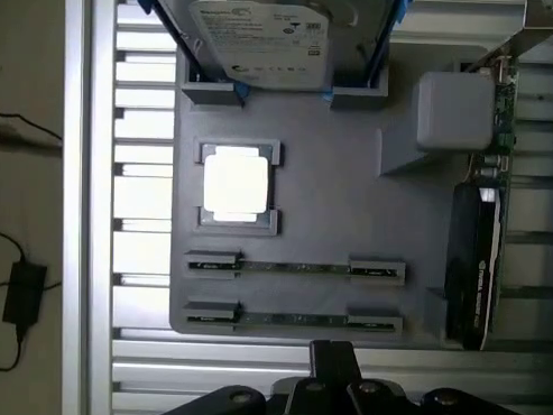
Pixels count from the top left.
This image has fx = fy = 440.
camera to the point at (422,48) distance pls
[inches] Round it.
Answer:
12
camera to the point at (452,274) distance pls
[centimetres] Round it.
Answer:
26
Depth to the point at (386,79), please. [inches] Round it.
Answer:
10
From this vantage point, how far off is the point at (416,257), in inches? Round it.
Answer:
12
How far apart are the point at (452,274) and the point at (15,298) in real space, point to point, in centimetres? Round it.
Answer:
131
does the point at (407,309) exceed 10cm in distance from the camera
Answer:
Yep.
